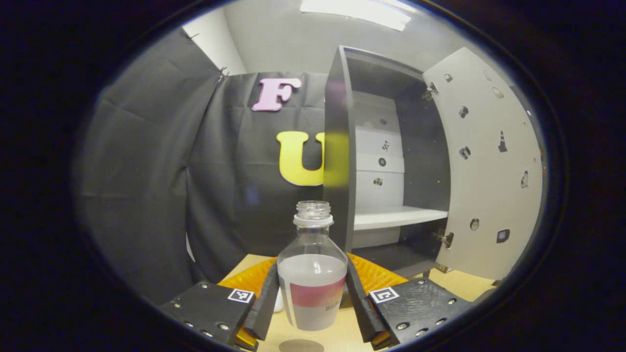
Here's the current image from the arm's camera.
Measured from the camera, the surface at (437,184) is 43 centimetres away.
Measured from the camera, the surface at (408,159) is 61 centimetres away.
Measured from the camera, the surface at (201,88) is 66 centimetres away.
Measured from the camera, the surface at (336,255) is 11 centimetres away.
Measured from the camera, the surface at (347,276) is 10 centimetres away.
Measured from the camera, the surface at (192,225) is 63 centimetres away.
